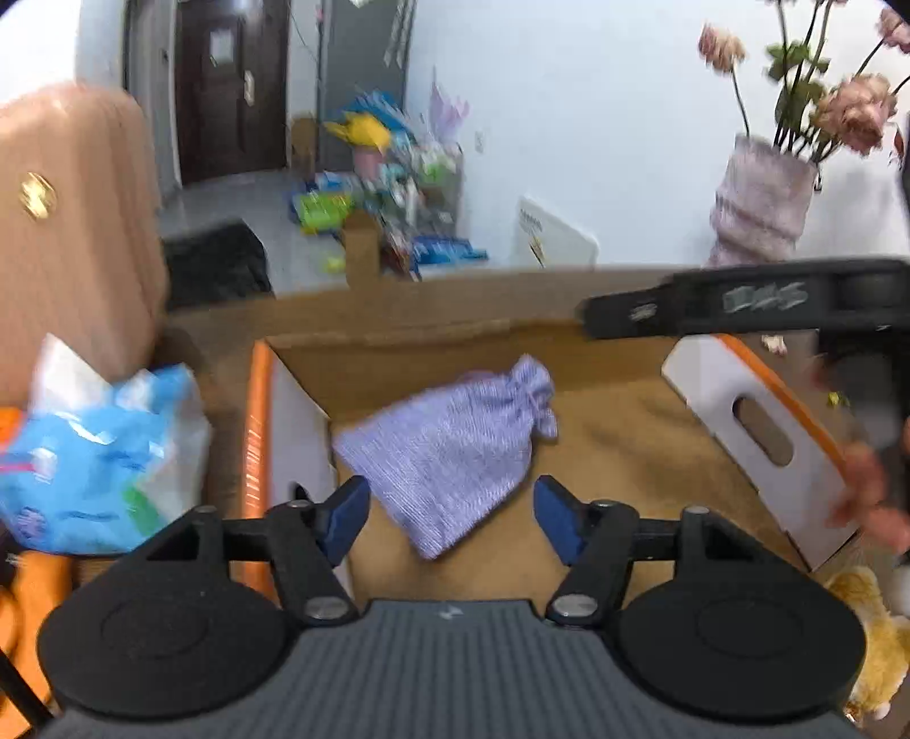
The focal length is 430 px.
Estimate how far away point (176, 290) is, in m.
0.798
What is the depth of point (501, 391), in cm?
24.7
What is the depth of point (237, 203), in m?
2.928
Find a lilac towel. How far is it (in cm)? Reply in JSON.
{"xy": [441, 457], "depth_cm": 21.7}
